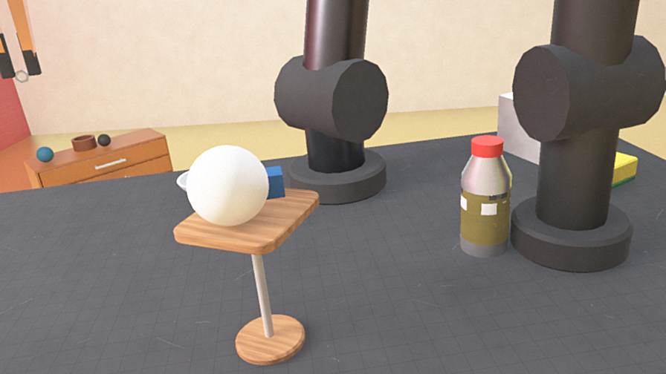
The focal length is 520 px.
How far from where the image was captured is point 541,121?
0.473 metres

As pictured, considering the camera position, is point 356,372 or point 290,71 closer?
point 356,372

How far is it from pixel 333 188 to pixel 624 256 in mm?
332

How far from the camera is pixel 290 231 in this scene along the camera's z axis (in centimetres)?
36.8

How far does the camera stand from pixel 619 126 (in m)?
0.469

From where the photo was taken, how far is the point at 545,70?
1.489ft

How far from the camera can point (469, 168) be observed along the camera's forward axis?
0.516 meters

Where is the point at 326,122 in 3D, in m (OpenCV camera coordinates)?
(-0.008, -0.079, 0.638)

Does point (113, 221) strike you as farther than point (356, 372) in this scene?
Yes

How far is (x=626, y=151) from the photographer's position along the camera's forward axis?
2.519 ft

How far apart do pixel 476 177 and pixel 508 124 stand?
31.5 centimetres

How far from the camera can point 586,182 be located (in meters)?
0.481

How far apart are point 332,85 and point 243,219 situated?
30.3 centimetres

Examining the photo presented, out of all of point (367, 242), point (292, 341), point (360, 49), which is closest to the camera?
point (292, 341)

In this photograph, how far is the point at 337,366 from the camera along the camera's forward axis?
412mm

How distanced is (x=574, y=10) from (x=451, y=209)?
0.280 metres

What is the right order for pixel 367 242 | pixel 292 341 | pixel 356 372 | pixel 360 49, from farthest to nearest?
pixel 360 49 > pixel 367 242 > pixel 292 341 > pixel 356 372

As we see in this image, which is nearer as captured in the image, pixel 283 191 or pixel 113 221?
pixel 283 191

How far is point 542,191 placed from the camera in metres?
0.516

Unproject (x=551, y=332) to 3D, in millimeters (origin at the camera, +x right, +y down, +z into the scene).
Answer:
(179, 119, 427)

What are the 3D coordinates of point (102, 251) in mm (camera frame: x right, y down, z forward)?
(-274, 77, 621)

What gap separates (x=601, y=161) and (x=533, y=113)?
0.074 meters
